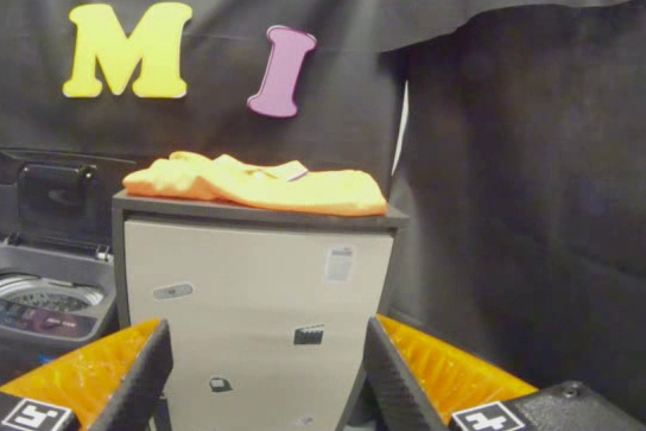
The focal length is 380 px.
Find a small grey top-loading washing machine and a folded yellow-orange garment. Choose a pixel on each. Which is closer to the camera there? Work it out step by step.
Small grey top-loading washing machine: at (20, 315), depth ≈ 48.3 cm
Folded yellow-orange garment: at (258, 183), depth ≈ 56.0 cm
Depths: 48.3 < 56.0
Answer: small grey top-loading washing machine
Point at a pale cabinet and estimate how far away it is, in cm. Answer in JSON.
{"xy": [255, 336], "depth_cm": 53.6}
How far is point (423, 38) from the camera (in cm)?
81.6
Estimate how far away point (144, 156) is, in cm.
101.9
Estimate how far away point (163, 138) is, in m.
1.024
